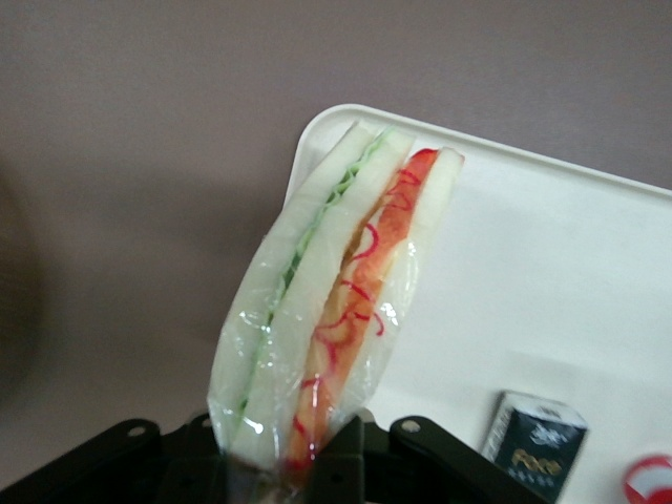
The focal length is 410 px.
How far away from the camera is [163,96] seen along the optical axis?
276mm

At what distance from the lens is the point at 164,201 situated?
0.953ft

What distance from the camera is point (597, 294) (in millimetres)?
284

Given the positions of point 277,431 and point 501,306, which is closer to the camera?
point 277,431

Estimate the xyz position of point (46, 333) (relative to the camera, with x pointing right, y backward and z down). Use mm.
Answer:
(-229, -317, 59)

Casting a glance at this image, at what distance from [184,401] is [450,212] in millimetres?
251

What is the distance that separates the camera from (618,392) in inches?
11.72

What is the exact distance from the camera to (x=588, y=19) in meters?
0.251

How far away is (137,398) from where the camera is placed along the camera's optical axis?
324 mm

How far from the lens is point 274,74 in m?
0.269

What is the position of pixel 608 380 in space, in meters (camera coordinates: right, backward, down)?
(0.197, -0.296, 0.090)

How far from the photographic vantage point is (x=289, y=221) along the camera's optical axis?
5.50 inches

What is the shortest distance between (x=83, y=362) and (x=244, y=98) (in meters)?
0.240

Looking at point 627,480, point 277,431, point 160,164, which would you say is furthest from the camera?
point 627,480

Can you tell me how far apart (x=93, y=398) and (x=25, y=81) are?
0.240m

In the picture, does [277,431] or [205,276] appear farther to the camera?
[205,276]

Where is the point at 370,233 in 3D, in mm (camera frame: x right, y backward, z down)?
(10, -135, -8)

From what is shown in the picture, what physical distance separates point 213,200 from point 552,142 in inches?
9.19

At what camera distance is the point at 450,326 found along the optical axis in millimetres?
295

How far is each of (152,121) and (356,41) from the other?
14.8cm

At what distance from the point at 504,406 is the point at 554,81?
0.742ft

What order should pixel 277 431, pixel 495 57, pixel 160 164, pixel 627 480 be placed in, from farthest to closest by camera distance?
1. pixel 627 480
2. pixel 160 164
3. pixel 495 57
4. pixel 277 431
